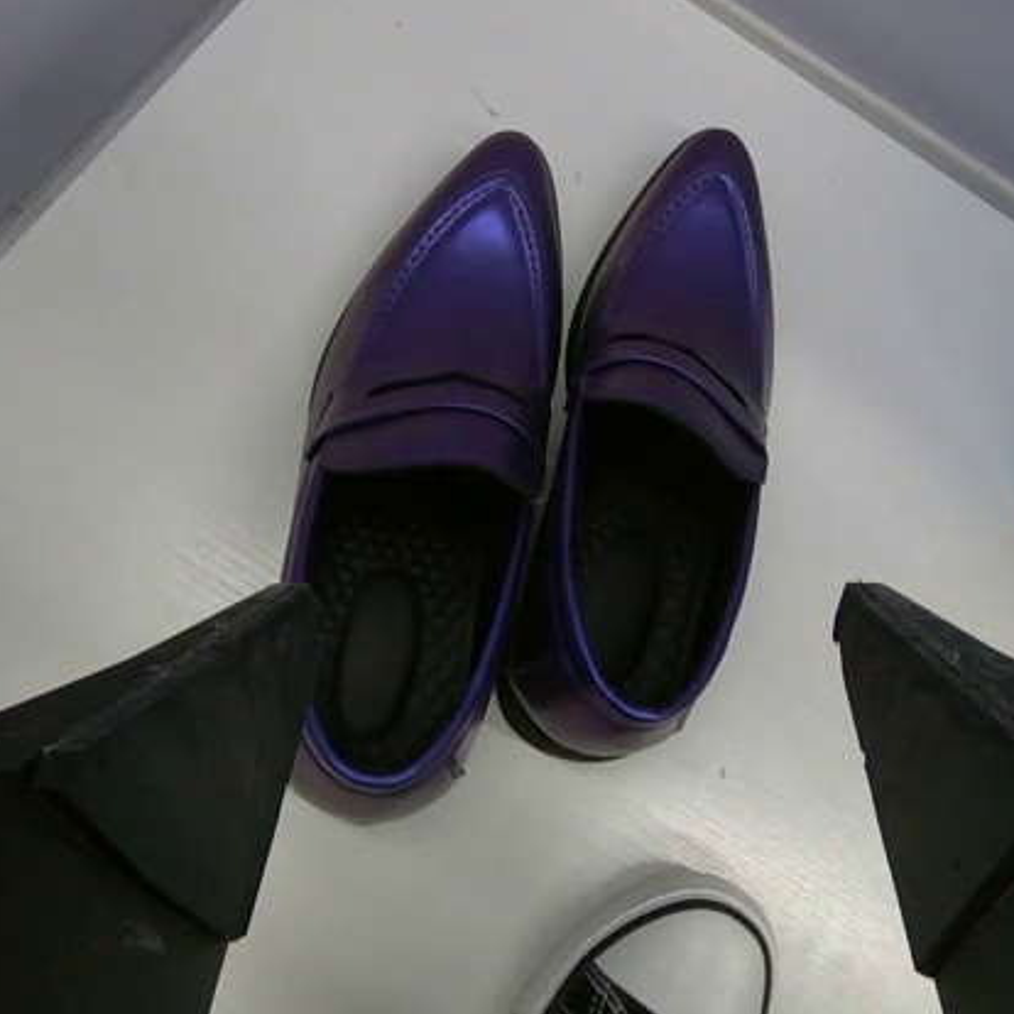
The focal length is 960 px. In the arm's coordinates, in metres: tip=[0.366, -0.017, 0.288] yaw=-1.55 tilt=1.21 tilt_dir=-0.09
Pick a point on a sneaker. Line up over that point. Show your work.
Sneaker: pixel (660, 985)
Going straight down, the gripper lands at: (456, 708)
Gap right in the picture: about 0.087 m
Gap up in the picture: about -0.097 m
Picture right, in the arm's axes = (cos(yaw), sin(yaw)) = (cos(-1.55), sin(-1.55)) = (0.021, -1.000)
Picture up, in the arm's axes = (-sin(yaw), cos(yaw)) = (1.000, 0.021)
Move = gap right * picture right + gap up * picture up = 0.087 * (0.021, -1.000) + (-0.097) * (1.000, 0.021) = (-0.095, -0.089) m
Target = tip + move = (0.366, -0.017) + (-0.095, -0.089) = (0.271, -0.106) m
Length of the move = sqrt((-0.095)^2 + (-0.089)^2) = 0.130 m
Lined up before the move (within 0.02 m)? 0.130 >= 0.02, so no
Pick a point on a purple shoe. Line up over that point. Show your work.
Purple shoe: pixel (424, 461)
Going straight down, the gripper lands at: (456, 708)
Gap right in the picture: about -0.014 m
Gap up in the picture: about 0.084 m
Picture right, in the arm's axes = (cos(yaw), sin(yaw)) = (cos(-1.55), sin(-1.55)) = (0.021, -1.000)
Picture up, in the arm's axes = (-sin(yaw), cos(yaw)) = (1.000, 0.021)
Move = gap right * picture right + gap up * picture up = -0.014 * (0.021, -1.000) + 0.084 * (1.000, 0.021) = (0.084, 0.016) m
Target = tip + move = (0.366, -0.017) + (0.084, 0.016) = (0.450, -0.001) m
Length of the move = sqrt(0.084^2 + 0.016^2) = 0.086 m
Lined up before the move (within 0.02 m)? 0.086 >= 0.02, so no
